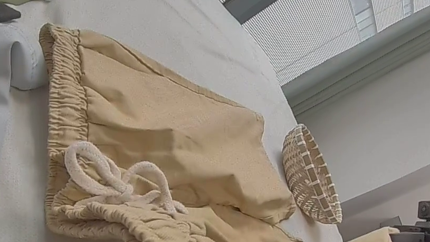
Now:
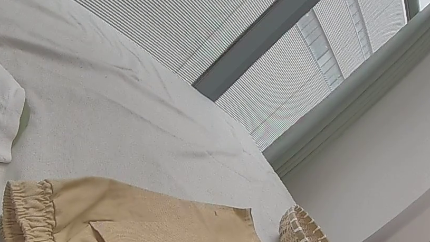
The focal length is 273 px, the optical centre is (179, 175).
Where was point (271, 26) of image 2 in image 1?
out of view
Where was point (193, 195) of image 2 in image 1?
[209, 83]
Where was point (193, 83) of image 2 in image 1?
[223, 2]
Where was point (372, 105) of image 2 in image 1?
[398, 66]
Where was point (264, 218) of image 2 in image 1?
[271, 134]
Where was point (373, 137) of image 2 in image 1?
[392, 98]
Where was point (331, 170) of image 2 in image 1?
[343, 121]
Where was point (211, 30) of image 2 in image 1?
out of view
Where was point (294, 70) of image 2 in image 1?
[327, 10]
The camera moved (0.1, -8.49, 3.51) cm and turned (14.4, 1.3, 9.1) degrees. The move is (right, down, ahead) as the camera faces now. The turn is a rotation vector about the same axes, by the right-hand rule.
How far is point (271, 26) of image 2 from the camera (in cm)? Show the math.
Same point in image 1: out of view, so can't triangulate
Depth by eye: about 127.8 cm
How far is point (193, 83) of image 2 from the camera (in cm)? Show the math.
Same point in image 1: (223, 2)
Lens distortion: too large to triangulate
Depth by eye: about 150.8 cm
